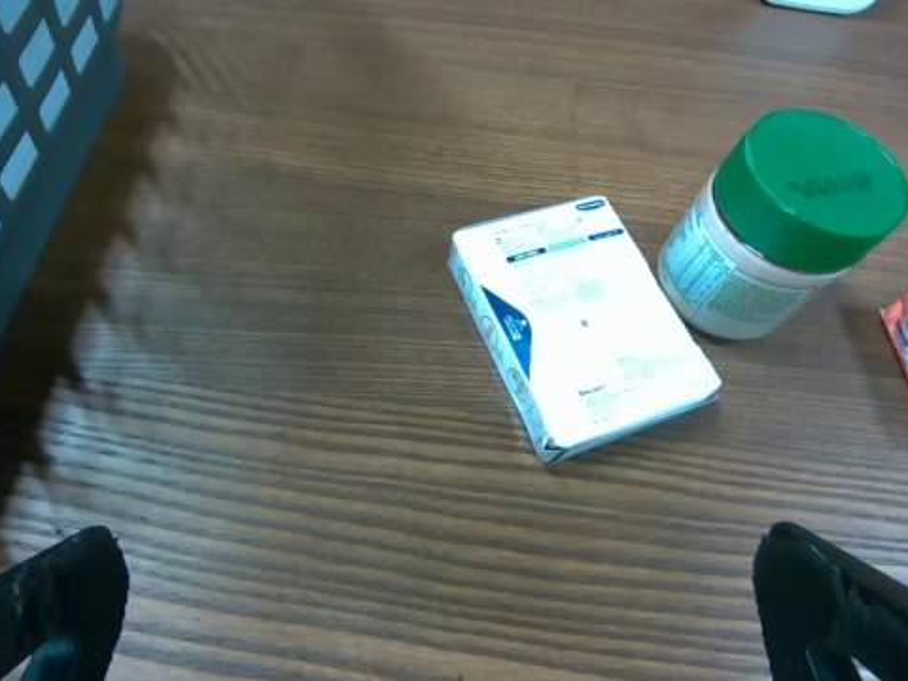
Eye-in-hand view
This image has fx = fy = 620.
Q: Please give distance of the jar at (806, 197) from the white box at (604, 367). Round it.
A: Approx. 10 cm.
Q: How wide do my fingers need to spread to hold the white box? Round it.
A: Approx. 8 cm.
